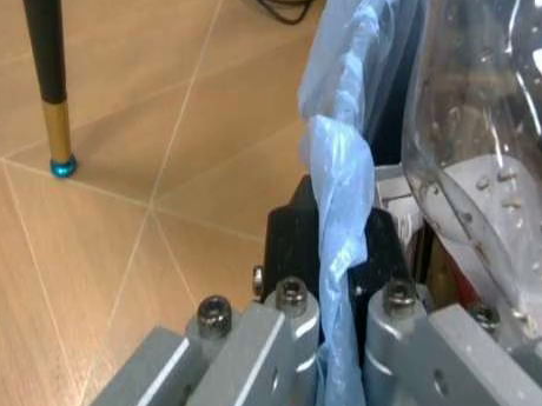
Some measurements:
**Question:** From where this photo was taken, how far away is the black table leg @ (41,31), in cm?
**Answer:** Around 41.0 centimetres.

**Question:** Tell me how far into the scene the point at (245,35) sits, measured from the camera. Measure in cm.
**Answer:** Around 72.4 centimetres.

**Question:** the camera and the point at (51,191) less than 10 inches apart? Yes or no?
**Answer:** No.

